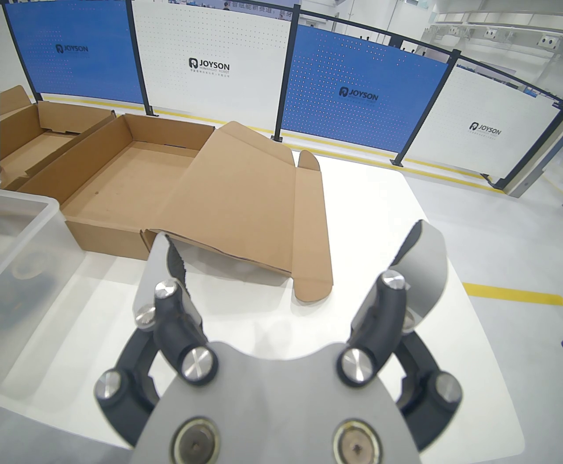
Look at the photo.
(1) Estimate how far pixel (94,105) lies from pixel (476,425) in the physical scene.
Options: 5.9 meters | 3.6 meters
Solution: 3.6 meters
(2) Which is nearer in depth, pixel (476,425) or pixel (334,146)?
Options: pixel (334,146) | pixel (476,425)
Solution: pixel (476,425)
(3) depth from camera for pixel (446,177)
Options: 3.8 meters | 2.3 meters
Solution: 2.3 meters
(4) i need the depth for pixel (168,58)
Options: 2.0 meters | 3.3 meters
Solution: 2.0 meters
(5) I need the actual distance from pixel (386,371) to pixel (168,58), not the on-screen one.
Options: 23.5 meters | 11.5 meters | 2.8 meters | 5.6 meters
Solution: 2.8 meters
(6) distance camera pixel (94,105)
Options: 5.0 meters | 2.3 meters | 11.0 meters
Solution: 2.3 meters
(7) Figure out whether pixel (415,347) or pixel (386,371) is nearer the camera.
Options: pixel (386,371) | pixel (415,347)
Solution: pixel (415,347)
